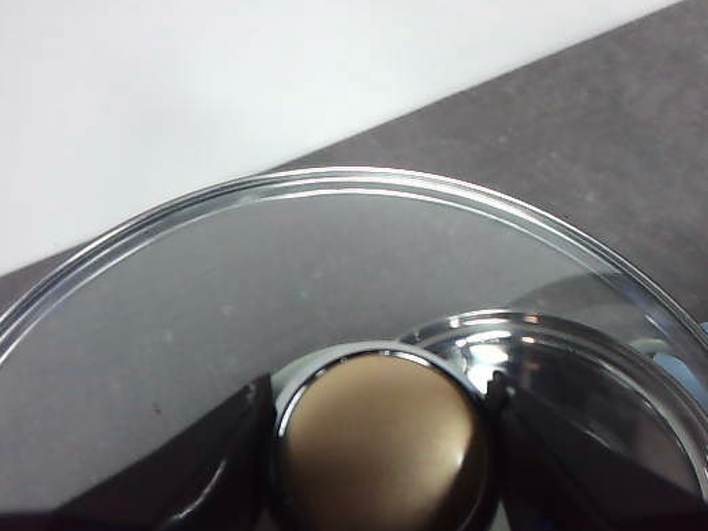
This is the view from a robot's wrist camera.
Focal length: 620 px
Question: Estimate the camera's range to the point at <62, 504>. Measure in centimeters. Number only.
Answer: 16.8

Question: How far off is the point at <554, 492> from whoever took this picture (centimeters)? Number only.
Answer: 9.1

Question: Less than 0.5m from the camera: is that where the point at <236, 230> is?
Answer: yes

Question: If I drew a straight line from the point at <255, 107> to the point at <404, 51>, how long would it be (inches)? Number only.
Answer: 8.0

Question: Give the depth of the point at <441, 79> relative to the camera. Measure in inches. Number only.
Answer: 33.0

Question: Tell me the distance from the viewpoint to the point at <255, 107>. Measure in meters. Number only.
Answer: 0.745

